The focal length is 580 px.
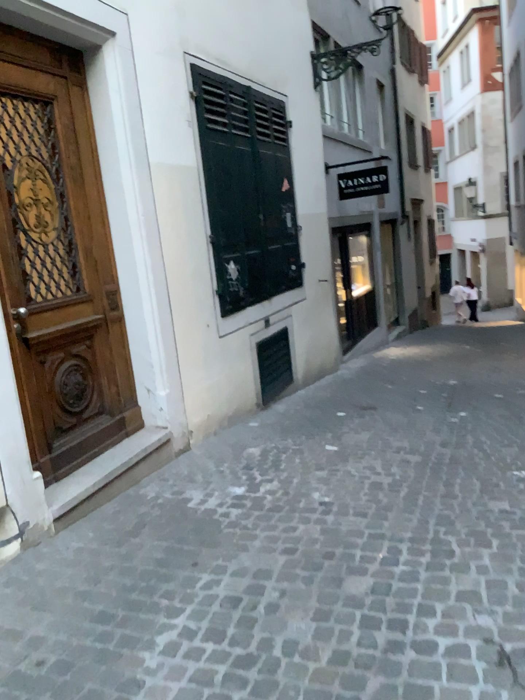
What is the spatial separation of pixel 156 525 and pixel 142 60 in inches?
119

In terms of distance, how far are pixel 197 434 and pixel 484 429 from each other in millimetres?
2208

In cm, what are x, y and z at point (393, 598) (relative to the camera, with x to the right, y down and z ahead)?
(51, 99, 227)

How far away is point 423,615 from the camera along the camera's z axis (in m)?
2.14

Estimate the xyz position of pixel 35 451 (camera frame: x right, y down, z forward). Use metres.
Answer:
(-1.19, 0.57, 3.07)

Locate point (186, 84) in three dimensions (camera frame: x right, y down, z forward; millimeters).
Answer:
(-580, -1982, 4500)

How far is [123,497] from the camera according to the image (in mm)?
3527

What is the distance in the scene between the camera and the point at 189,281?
4.50m

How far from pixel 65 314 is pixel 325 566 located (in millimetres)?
2116

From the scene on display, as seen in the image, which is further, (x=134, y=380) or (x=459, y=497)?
(x=134, y=380)

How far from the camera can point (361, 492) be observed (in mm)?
3387

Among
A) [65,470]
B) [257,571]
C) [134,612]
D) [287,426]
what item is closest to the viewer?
[134,612]

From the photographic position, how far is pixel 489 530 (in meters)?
2.76

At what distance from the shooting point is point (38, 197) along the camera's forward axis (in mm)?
3365

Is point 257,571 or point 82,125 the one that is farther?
point 82,125

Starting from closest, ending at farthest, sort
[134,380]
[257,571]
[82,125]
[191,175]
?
1. [257,571]
2. [82,125]
3. [134,380]
4. [191,175]

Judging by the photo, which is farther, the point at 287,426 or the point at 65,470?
the point at 287,426

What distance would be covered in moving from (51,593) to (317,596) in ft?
3.72

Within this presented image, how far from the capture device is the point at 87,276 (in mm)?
3781

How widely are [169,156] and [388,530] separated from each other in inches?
118

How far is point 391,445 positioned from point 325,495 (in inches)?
41.1

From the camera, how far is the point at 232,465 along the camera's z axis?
4016 mm

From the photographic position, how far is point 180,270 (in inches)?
174
